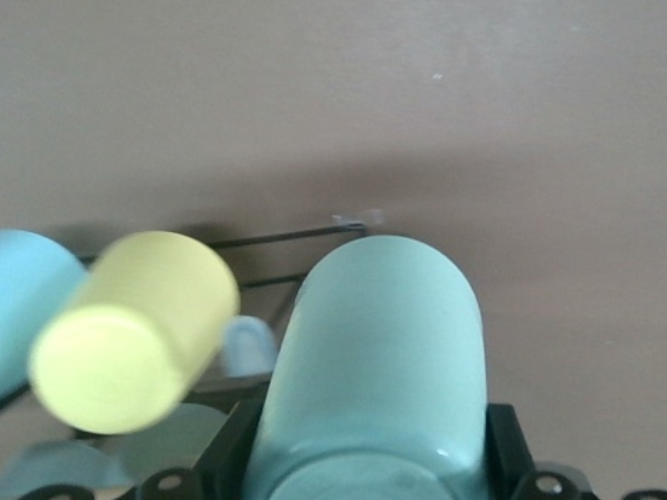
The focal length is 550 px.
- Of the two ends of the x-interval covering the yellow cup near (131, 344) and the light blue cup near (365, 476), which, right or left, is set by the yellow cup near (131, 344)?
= left
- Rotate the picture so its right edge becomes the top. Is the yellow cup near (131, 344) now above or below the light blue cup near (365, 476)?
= below
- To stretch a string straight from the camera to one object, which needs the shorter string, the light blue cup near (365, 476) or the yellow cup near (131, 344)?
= the light blue cup
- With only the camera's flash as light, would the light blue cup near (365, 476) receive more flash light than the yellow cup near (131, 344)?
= yes
